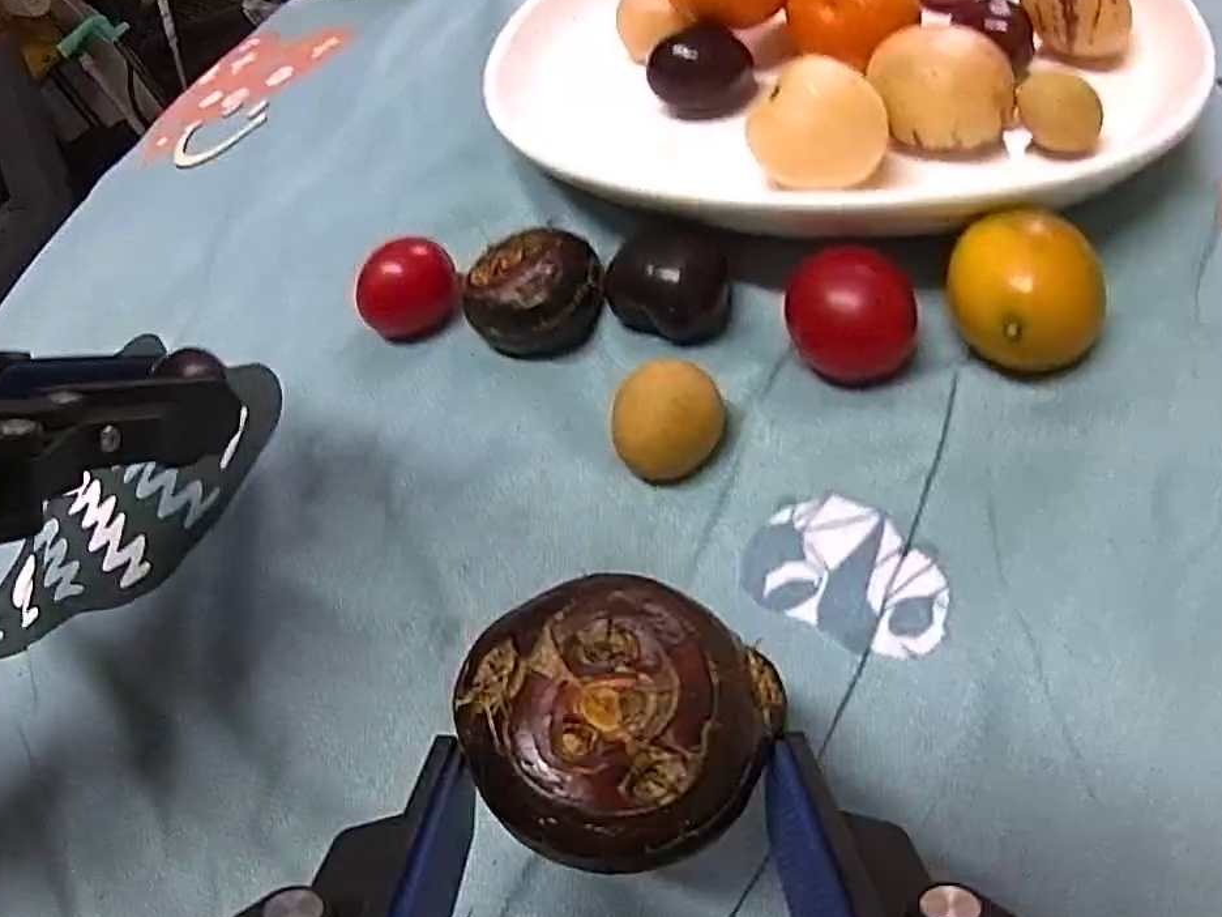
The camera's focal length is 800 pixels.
(1) I'm about to grab the small tan-yellow round fruit at x=669, y=404. How wide is it? Round it.
Solution: 3cm
(2) Estimate the distance between the camera and the white plate. Round it.
Solution: 26cm
